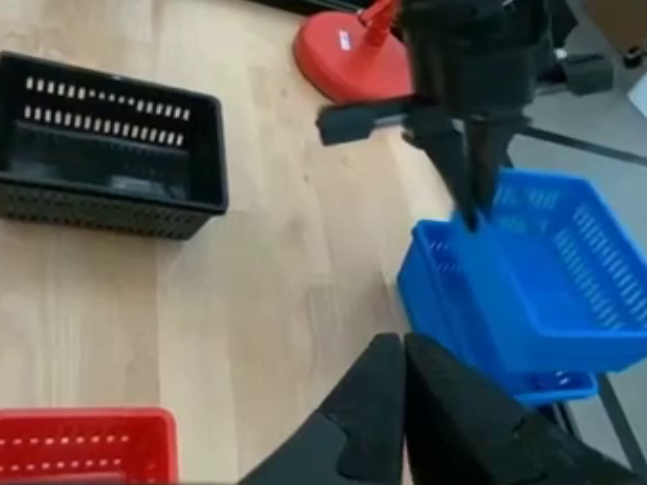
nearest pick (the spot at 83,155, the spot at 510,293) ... spot at 510,293
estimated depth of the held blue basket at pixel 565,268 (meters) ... 0.51
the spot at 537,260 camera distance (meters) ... 0.52
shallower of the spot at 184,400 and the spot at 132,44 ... spot at 184,400
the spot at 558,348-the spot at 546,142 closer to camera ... spot at 558,348
